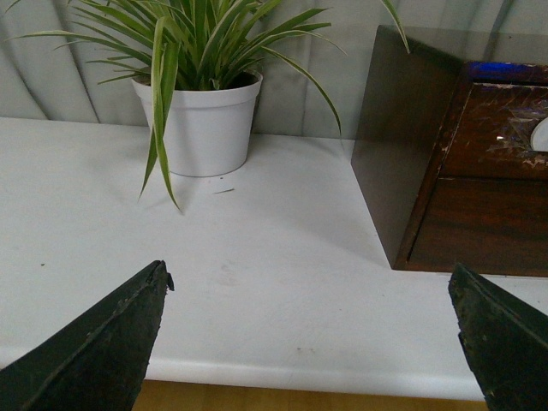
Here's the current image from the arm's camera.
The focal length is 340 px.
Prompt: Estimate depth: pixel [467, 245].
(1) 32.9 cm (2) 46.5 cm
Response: 1

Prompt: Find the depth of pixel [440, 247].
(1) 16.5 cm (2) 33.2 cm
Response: 2

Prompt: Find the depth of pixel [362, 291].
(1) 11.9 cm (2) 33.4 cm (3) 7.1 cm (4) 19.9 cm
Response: 2

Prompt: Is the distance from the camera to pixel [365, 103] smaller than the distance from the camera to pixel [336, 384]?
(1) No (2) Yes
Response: 1

